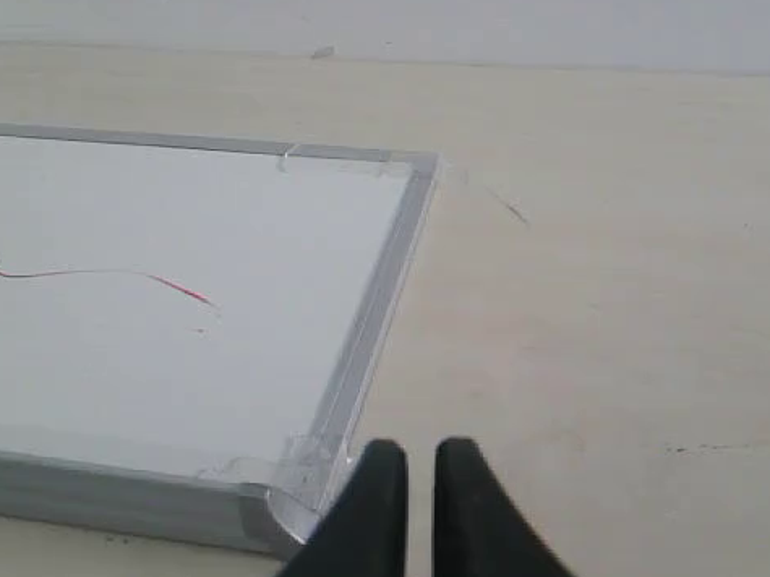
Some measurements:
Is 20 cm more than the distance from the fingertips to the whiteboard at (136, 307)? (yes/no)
No
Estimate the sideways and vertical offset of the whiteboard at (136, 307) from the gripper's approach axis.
14.9 cm left / 8.2 cm down
